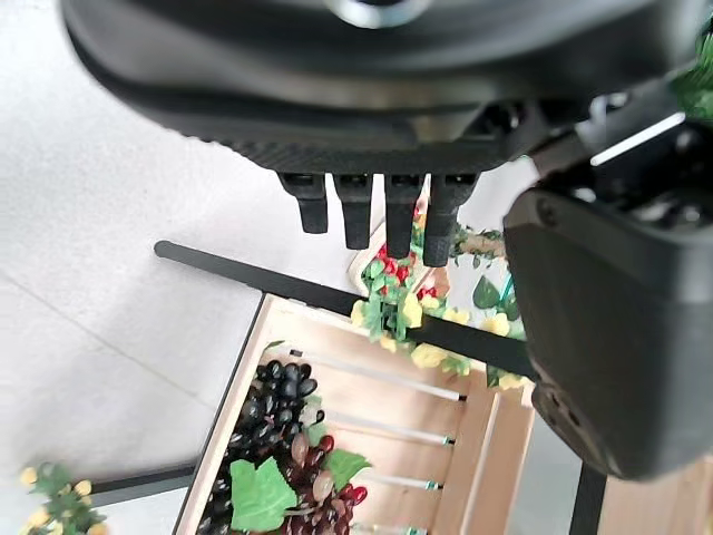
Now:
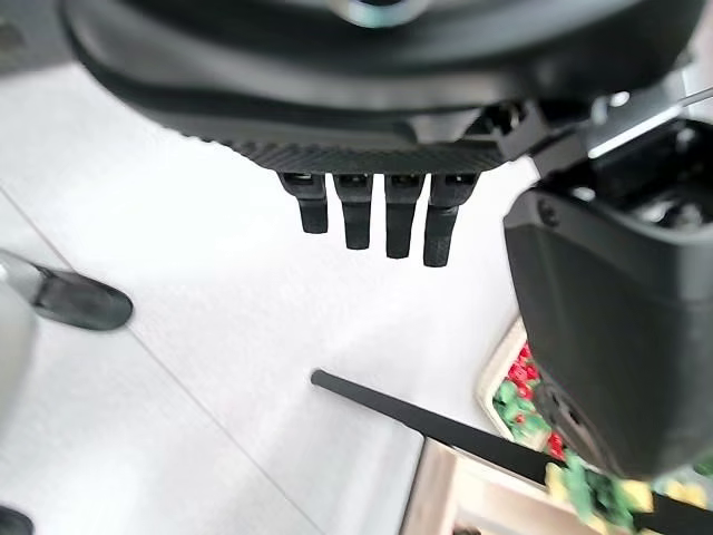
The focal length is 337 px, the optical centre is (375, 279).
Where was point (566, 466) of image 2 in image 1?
[368, 300]
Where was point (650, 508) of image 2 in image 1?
[418, 324]
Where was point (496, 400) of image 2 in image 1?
[365, 276]
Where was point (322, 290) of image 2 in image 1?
[160, 146]
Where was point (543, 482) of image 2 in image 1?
[349, 315]
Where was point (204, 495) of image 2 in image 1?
[26, 367]
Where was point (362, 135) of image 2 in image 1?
on the gripper
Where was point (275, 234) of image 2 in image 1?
hidden
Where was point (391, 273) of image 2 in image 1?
hidden
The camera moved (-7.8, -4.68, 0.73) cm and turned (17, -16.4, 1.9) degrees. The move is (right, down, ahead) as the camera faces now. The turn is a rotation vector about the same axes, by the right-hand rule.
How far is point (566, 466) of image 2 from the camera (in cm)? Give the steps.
Match in image 1: (368, 300)
Lens distortion: small
Corrected for the turn = (368, 300) rotated by (-17, 16.4, -1.9) degrees = (473, 408)
Shift in x = 473 − 566 = -93 px
Pixels from centre = 473 − 375 = 98 px
Depth = (focal length × move right − pixels from centre × move ahead) ÷ shift = (337 × (-7.8) − 98 × 0.73) ÷ (-93) = (-2628.6 − 71.54) ÷ (-93) = -2700.14 ÷ (-93) = 29.0 cm
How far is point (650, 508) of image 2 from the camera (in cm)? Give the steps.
Match in image 1: (418, 324)
Lens distortion: small
Corrected for the turn = (418, 324) rotated by (-17, 16.4, -1.9) degrees = (537, 440)
Shift in x = 537 − 650 = -113 px
Pixels from centre = 537 − 375 = 162 px
Depth = (focal length × move right − pixels from centre × move ahead) ÷ shift = (337 × (-7.8) − 162 × 0.73) ÷ (-113) = (-2628.6 − 118.26) ÷ (-113) = -2746.86 ÷ (-113) = 24.3 cm
